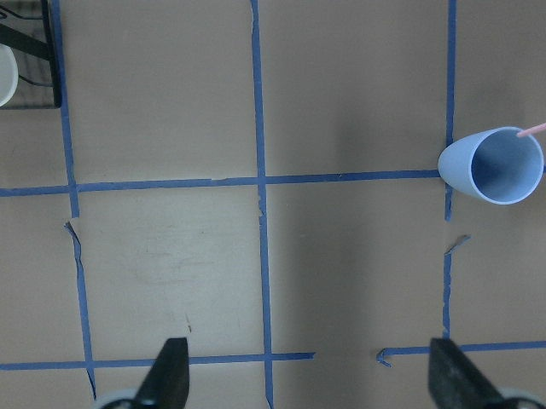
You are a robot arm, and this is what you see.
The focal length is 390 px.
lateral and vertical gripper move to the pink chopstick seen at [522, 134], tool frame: Right 23.9 centimetres, then up 10.5 centimetres.
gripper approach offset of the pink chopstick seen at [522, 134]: 25.1 centimetres.
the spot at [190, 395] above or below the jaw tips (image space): Below.
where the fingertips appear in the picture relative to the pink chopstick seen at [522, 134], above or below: Below.
